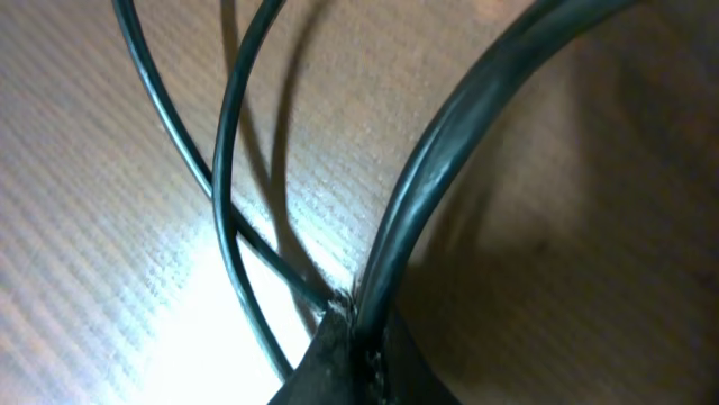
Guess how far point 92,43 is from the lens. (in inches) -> 4.7 in
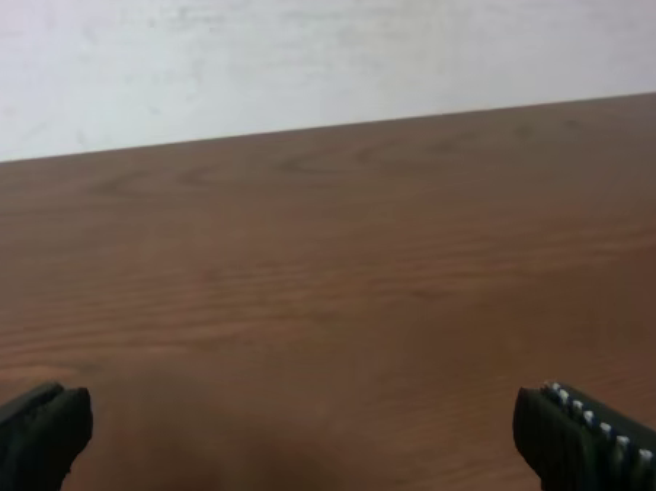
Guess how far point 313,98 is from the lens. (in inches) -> 24.2 in
